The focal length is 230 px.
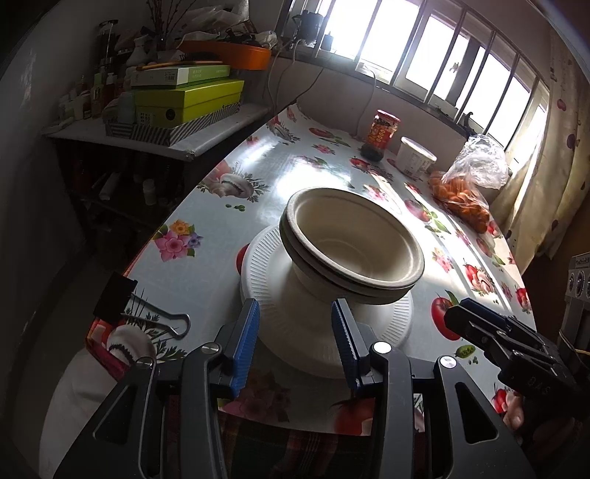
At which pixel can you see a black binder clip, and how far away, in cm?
(122,298), 16.2 cm

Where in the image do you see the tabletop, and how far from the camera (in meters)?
(228,220), 0.264 meters

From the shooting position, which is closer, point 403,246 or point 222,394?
point 222,394

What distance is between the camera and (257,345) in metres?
0.176

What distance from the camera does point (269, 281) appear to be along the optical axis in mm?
193

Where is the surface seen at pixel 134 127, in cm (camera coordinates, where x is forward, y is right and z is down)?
(33.1, -32.6, -24.6)

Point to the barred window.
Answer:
[442, 66]

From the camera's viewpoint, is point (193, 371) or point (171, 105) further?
point (171, 105)

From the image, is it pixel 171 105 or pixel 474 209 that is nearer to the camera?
pixel 171 105

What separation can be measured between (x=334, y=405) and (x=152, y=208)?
0.699 metres

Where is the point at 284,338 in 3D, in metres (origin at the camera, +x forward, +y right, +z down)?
(0.154, -0.006, 0.066)

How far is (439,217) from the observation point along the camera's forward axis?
1.458 feet

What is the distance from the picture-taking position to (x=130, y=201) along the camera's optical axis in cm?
59.5

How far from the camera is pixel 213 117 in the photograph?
0.460 meters

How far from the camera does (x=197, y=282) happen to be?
0.657ft

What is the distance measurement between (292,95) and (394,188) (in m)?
0.493

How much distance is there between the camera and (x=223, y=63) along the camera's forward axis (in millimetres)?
445

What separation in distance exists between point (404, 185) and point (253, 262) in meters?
0.470

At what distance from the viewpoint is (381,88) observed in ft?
1.932

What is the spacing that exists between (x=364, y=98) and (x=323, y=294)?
737 millimetres
